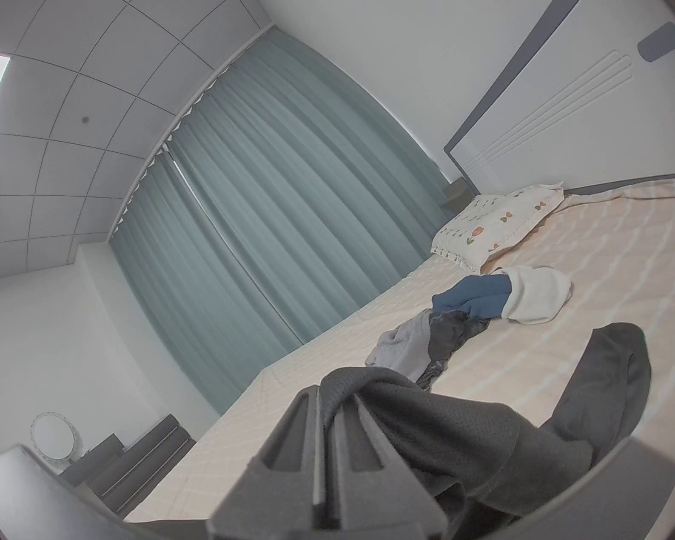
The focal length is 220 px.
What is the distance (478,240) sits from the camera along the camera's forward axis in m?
0.68

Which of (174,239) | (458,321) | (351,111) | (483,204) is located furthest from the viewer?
(174,239)

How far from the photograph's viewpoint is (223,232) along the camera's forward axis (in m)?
1.79

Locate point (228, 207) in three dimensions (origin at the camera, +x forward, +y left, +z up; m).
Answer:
(1.749, 0.945, 0.555)

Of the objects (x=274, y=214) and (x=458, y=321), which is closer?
(x=458, y=321)

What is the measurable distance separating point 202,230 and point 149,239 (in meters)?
0.87

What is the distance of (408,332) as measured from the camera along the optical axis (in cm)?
47.2

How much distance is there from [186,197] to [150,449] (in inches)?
100.38

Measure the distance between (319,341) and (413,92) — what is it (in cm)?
155.5

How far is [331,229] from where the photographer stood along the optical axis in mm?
1653

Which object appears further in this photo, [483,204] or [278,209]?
[278,209]

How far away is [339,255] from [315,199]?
46.5cm

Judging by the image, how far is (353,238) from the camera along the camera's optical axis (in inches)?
64.50

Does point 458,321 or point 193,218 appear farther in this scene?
point 193,218

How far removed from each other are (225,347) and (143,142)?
2334 mm

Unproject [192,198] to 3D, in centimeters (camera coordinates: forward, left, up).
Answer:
(179.5, 138.5, 69.5)

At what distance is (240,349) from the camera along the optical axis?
195.3 cm

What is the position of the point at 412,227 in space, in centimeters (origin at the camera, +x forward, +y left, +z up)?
(156.6, -55.2, 30.6)

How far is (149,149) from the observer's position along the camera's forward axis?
66.90 inches

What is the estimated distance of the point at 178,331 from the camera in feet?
6.80

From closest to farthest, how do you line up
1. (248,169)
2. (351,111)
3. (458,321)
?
(458,321) < (351,111) < (248,169)

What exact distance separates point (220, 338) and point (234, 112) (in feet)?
7.11

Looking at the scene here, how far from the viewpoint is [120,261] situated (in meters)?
2.11
